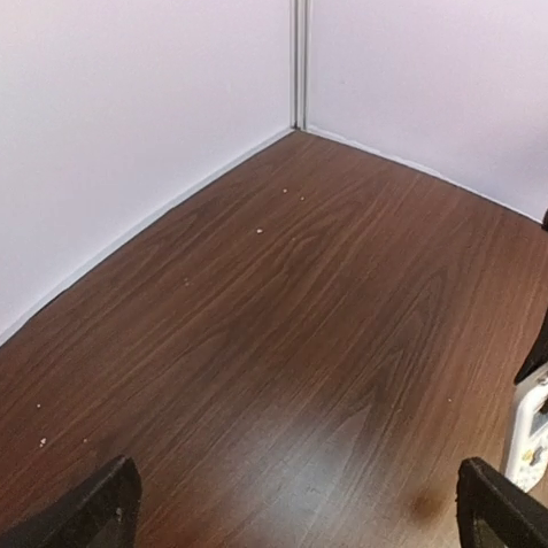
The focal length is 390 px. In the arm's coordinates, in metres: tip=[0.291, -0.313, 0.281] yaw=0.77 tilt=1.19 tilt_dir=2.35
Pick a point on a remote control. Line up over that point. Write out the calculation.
Remote control: pixel (532, 430)
Spot straight below the gripper: below the picture
Gap right in the picture ≈ 0.138 m
Gap up in the picture ≈ 0.043 m
Picture right, in the arm's axes = (cos(yaw), sin(yaw)) = (cos(0.77), sin(0.77)) = (0.718, 0.696)
Picture up, in the arm's axes = (-sin(yaw), cos(yaw)) = (-0.696, 0.718)
Move = gap right × picture right + gap up × picture up = 0.138 × (0.718, 0.696) + 0.043 × (-0.696, 0.718) = (0.069, 0.127) m
New position = tip + move = (0.291, -0.313) + (0.069, 0.127) = (0.360, -0.186) m
Distance to move = √(0.069² + 0.127²) = 0.145 m
Lined up already (within 0.02 m)? 0.145 ≥ 0.02, so no
